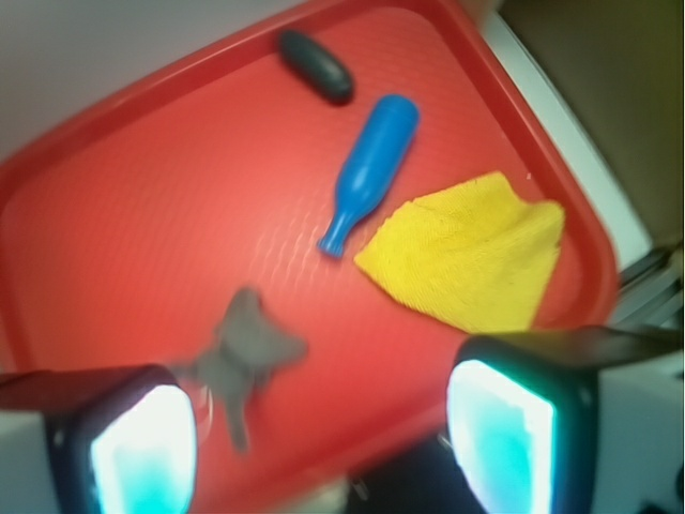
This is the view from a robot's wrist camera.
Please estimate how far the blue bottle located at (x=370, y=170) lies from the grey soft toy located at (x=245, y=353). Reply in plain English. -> Between the blue bottle located at (x=370, y=170) and the grey soft toy located at (x=245, y=353), the distance is 13.9 cm.
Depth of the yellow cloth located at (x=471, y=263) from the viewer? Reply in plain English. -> Measured from the camera, the yellow cloth located at (x=471, y=263) is 20.7 cm away.
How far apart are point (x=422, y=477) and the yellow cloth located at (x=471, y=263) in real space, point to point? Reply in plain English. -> The actual distance between point (x=422, y=477) and the yellow cloth located at (x=471, y=263) is close to 13.5 cm.
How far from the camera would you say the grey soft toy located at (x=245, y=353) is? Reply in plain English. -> The depth of the grey soft toy located at (x=245, y=353) is 21.4 cm.
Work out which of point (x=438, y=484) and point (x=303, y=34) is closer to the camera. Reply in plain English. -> Of point (x=438, y=484) and point (x=303, y=34), the lower depth value goes to point (x=438, y=484).
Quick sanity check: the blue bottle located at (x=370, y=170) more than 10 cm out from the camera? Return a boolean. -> true
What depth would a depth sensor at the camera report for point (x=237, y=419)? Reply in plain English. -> Point (x=237, y=419) is at a depth of 20.2 cm.
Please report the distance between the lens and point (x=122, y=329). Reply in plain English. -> The range from the camera to point (x=122, y=329) is 23.8 cm.
